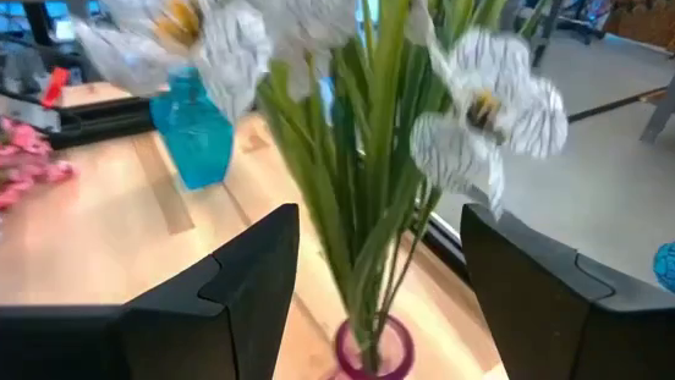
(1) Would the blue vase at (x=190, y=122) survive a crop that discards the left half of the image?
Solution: no
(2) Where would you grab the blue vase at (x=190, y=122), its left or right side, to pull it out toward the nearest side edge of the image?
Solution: left
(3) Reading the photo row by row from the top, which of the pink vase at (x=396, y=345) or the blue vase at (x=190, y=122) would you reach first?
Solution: the blue vase
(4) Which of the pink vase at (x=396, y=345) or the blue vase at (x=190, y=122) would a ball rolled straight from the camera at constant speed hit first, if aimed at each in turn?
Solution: the pink vase
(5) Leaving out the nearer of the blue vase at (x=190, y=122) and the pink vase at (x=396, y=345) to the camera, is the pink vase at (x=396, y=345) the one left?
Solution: no
